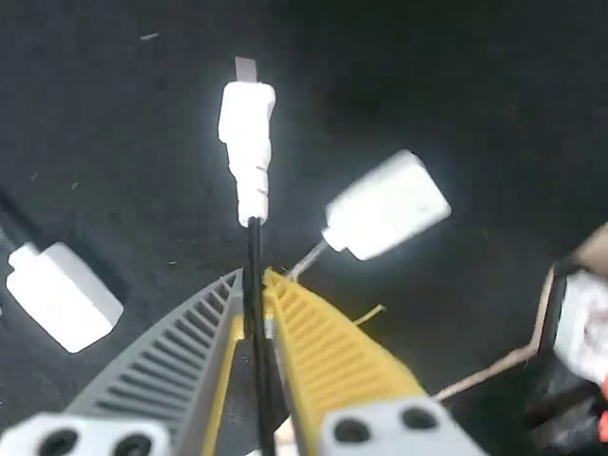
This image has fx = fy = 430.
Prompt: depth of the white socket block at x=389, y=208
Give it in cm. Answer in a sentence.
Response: The range from the camera to the white socket block at x=389, y=208 is 20.2 centimeters.

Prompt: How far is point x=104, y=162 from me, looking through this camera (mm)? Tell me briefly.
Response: The depth of point x=104, y=162 is 211 millimeters.

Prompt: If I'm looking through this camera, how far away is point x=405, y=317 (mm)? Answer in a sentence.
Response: Seen from the camera, point x=405, y=317 lies at a depth of 247 millimeters.

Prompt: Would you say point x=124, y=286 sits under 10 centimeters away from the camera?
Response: No

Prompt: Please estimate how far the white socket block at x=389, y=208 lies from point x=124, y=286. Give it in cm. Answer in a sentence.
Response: The vector from the white socket block at x=389, y=208 to point x=124, y=286 has a length of 14.8 centimeters.

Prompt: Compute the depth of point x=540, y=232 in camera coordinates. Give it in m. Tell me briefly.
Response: Measured from the camera, point x=540, y=232 is 0.226 meters away.

